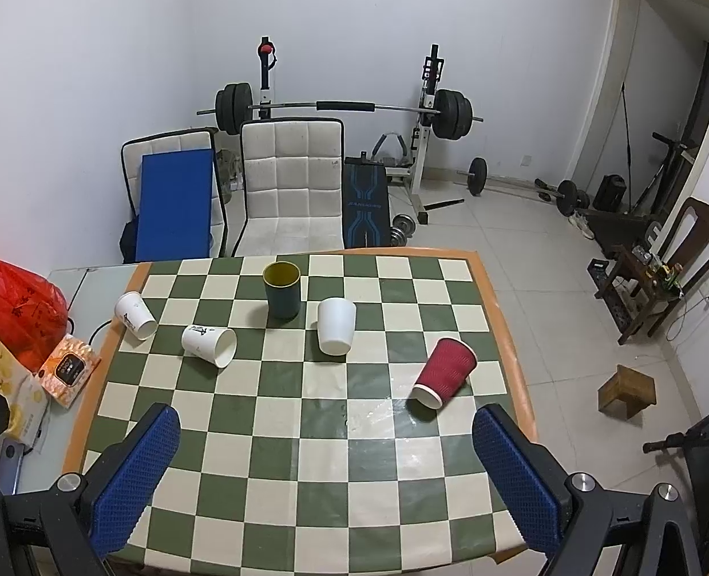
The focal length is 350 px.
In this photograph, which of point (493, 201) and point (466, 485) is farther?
point (493, 201)

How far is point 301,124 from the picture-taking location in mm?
1268

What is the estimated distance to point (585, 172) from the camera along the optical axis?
2688 mm

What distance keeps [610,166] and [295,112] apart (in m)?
2.93

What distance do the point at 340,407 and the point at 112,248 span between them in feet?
3.81

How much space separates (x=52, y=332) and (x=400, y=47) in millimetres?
2417

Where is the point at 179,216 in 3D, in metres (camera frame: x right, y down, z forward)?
(-0.666, -0.283, 1.215)

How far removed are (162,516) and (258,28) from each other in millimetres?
2453

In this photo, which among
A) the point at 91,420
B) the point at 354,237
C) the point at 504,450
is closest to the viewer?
the point at 504,450

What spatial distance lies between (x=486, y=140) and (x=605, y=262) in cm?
134.0

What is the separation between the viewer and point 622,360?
164.5 cm

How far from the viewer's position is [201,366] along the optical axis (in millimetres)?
638

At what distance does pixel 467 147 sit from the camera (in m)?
2.58

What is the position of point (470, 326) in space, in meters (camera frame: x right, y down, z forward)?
(0.263, 0.084, 0.764)

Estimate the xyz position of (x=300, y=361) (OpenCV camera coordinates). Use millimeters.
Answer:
(-104, 142, 671)

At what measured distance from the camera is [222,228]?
143.0 cm

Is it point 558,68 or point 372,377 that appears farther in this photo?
point 558,68

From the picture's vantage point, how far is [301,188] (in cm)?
143.5

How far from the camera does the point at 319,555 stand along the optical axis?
16.73 inches

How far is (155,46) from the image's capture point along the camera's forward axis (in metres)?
1.25

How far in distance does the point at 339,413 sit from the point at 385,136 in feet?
7.31

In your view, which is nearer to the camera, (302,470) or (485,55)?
(302,470)

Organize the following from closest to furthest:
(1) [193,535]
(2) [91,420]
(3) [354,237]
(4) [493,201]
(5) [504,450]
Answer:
(5) [504,450]
(1) [193,535]
(2) [91,420]
(3) [354,237]
(4) [493,201]
